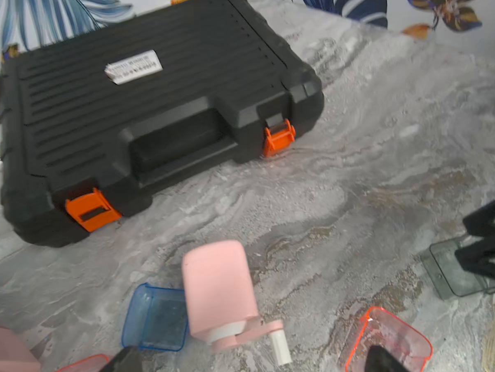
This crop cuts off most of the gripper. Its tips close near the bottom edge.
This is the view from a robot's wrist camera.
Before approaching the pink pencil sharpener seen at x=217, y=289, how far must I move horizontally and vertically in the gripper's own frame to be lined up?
You'd move 1.1 inches to the left and 2.4 inches down.
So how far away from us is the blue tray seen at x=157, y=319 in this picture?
Approximately 11.0 inches.
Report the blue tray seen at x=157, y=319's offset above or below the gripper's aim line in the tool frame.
The up/down offset of the blue tray seen at x=157, y=319 from the tool axis, in the gripper's frame, is 5.2 inches down.
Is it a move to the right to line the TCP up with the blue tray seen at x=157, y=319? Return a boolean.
false
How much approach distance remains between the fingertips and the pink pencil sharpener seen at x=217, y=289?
Close to 4.0 inches.
